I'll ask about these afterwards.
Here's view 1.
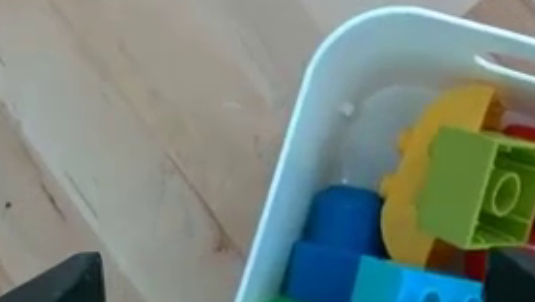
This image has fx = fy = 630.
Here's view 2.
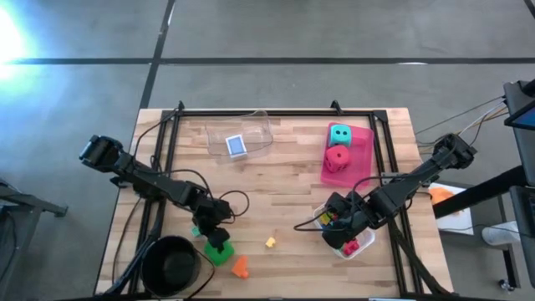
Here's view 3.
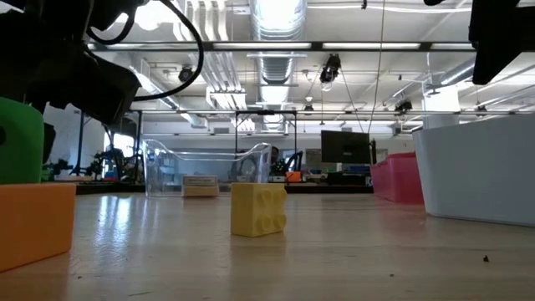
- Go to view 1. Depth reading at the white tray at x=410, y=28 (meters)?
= 0.169
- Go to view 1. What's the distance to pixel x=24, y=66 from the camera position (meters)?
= 0.270
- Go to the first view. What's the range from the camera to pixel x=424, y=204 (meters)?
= 0.187
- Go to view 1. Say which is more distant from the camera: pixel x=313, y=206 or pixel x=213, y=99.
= pixel x=213, y=99
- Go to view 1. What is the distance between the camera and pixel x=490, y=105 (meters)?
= 0.196
